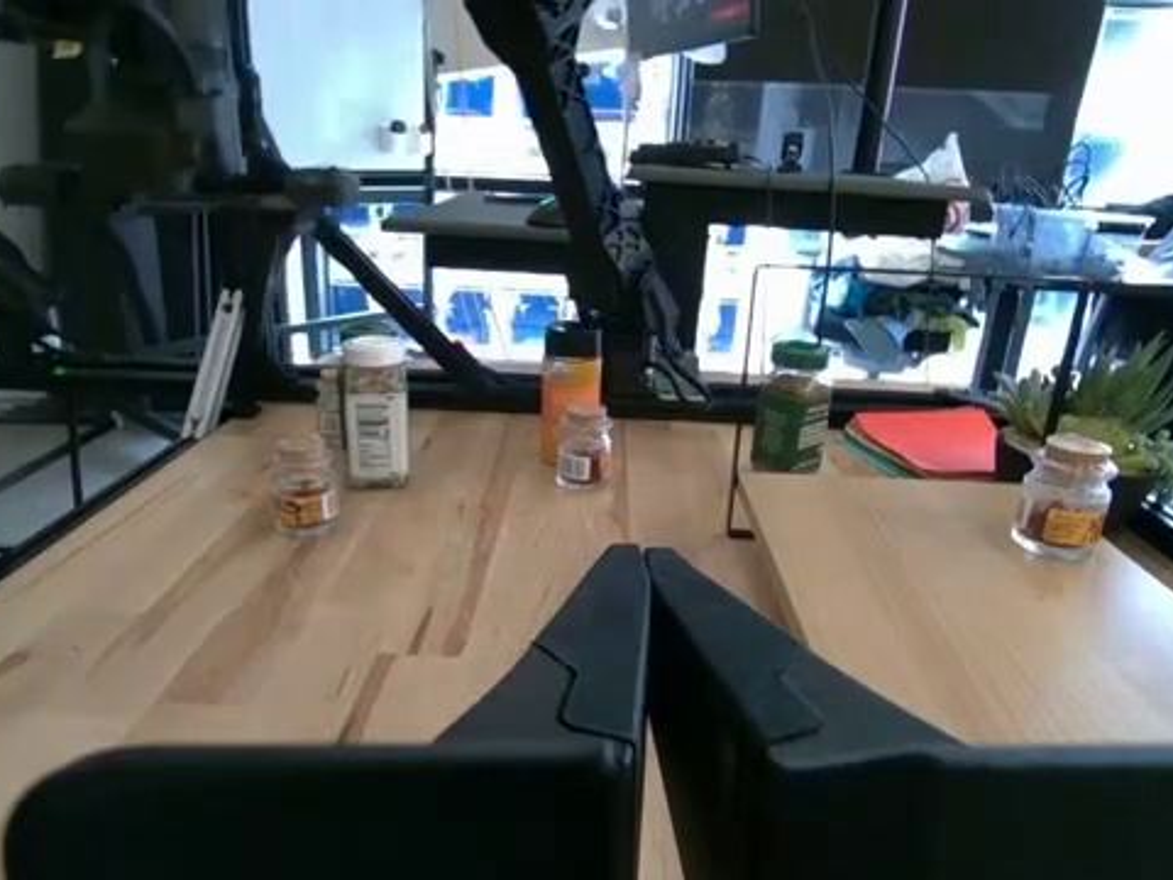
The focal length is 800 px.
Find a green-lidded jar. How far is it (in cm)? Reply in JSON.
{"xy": [795, 392], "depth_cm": 60.1}
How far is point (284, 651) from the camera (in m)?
0.399
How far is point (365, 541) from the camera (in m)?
0.515
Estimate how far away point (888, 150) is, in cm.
147.3
